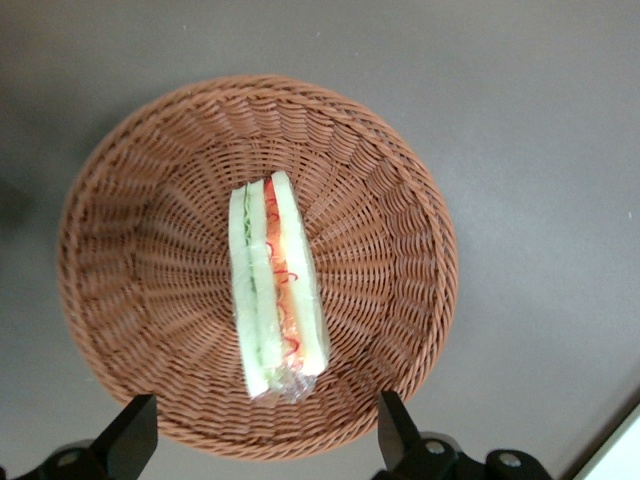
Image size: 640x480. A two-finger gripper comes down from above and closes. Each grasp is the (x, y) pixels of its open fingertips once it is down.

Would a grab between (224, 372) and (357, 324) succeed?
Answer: Yes

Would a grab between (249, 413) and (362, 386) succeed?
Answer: No

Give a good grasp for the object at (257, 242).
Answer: [[221, 363], [353, 316]]

